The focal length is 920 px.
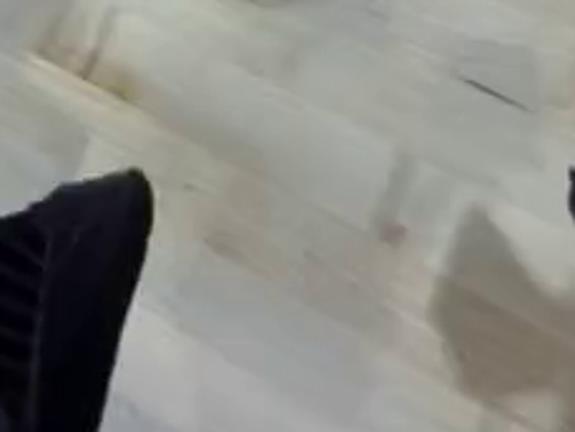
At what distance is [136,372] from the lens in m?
0.501

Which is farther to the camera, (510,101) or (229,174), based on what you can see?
(229,174)

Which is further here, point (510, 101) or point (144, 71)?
point (144, 71)

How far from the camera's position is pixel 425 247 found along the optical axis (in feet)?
1.471

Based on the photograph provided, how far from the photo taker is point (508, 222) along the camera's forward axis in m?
0.435

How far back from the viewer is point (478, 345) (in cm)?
43.8

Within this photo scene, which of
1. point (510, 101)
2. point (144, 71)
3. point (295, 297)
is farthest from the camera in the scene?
point (144, 71)

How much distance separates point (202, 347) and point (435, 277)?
0.421 ft

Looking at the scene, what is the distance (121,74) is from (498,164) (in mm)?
214

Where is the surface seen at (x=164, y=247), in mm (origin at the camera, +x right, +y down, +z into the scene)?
(-64, 16, 498)

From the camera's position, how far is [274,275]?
476mm

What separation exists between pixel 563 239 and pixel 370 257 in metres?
0.094

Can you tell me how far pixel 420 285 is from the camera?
449 millimetres

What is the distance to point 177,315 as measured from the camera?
1.622ft

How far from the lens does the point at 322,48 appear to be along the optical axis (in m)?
0.471

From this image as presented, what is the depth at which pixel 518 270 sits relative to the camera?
43.2 centimetres

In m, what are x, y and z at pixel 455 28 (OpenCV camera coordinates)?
(0.084, -0.093, 0.446)

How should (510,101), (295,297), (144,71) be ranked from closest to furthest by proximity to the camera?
(510,101)
(295,297)
(144,71)

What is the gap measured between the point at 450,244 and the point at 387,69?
9.4cm

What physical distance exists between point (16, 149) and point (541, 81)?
29.5 centimetres

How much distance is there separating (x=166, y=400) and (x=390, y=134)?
180mm

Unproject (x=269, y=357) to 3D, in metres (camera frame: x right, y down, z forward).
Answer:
(-0.008, 0.071, 0.475)
